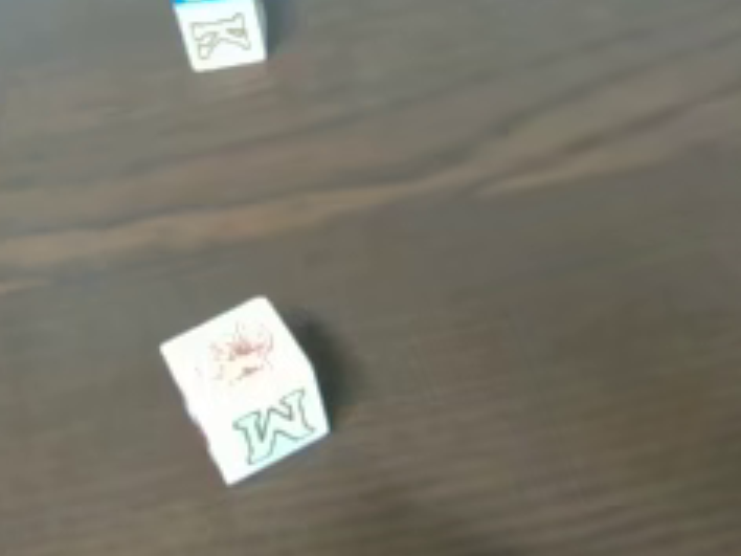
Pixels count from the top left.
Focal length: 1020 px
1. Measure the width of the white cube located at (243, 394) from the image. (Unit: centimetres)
3.2 centimetres.
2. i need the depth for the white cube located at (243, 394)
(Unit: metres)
0.250 metres.
